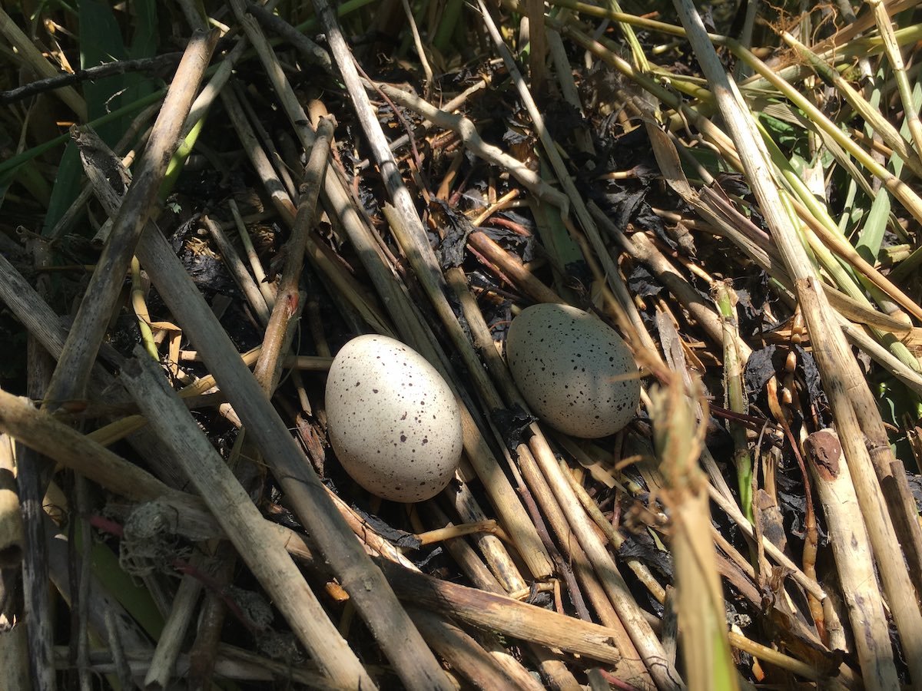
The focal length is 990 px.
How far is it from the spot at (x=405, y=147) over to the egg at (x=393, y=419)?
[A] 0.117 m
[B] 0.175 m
A
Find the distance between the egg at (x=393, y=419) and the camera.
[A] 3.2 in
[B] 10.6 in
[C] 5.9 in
B
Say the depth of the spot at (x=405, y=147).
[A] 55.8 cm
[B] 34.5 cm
B
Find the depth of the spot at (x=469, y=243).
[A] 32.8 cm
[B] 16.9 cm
A
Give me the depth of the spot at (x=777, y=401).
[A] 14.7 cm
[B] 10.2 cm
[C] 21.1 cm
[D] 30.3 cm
D
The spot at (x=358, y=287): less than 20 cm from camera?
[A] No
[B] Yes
A
